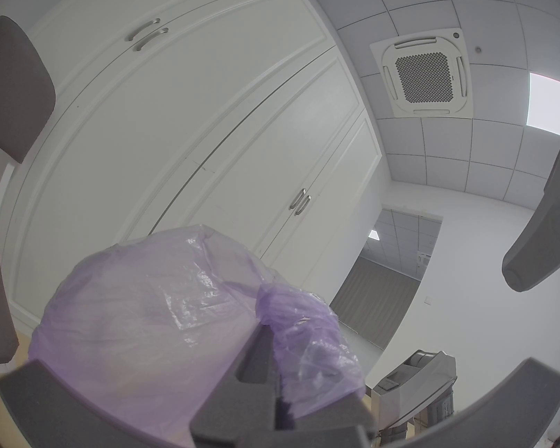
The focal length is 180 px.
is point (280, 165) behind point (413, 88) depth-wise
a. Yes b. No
b
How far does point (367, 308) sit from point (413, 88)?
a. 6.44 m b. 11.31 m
a
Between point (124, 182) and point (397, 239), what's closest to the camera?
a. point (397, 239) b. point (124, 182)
b
